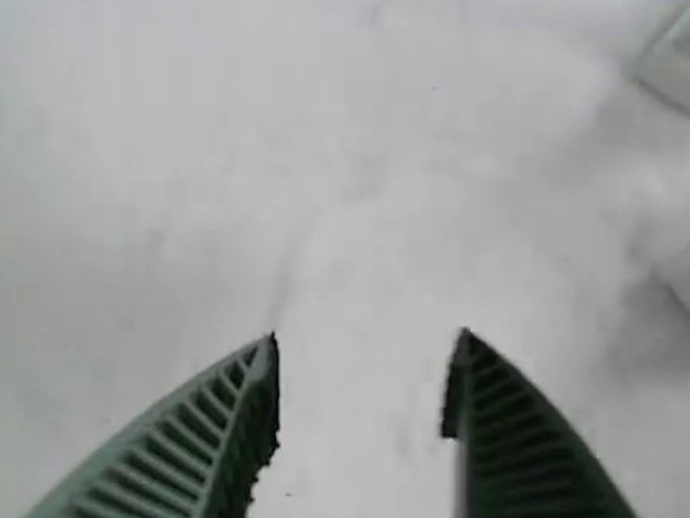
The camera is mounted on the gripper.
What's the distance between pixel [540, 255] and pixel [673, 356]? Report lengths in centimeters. 4.4 cm
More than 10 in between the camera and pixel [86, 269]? nope
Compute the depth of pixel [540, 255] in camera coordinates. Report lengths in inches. 8.2 in
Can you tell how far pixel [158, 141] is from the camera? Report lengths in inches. 8.7 in
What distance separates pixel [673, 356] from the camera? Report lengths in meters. 0.201 m
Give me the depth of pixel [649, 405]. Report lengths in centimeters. 20.0 cm
